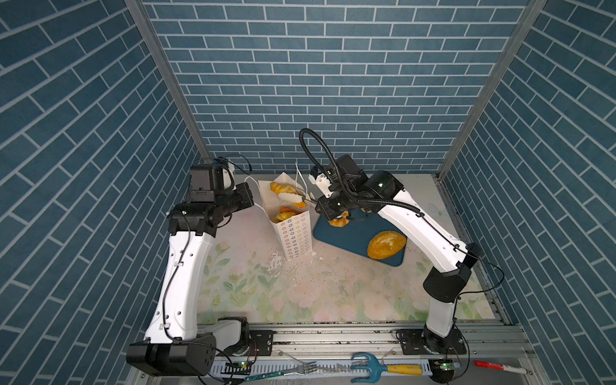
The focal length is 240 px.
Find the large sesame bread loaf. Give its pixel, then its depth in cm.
(384, 244), 92.1 cm
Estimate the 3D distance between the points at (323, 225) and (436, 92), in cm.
71.0
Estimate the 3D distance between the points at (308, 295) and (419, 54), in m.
0.950
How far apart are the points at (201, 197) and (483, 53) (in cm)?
103.2
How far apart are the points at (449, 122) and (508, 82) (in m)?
0.242
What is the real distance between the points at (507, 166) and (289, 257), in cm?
86.0
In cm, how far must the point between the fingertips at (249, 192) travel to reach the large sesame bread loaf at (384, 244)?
54.6
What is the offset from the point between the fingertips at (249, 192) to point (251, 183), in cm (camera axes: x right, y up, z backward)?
-0.5, 2.9, -3.7
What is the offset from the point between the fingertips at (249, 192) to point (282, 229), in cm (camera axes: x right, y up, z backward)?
9.3, -12.0, -4.1
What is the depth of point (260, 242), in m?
0.996
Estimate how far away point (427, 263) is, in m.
0.934
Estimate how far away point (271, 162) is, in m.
1.241
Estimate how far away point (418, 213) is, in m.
0.481
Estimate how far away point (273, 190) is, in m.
0.811
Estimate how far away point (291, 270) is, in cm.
91.2
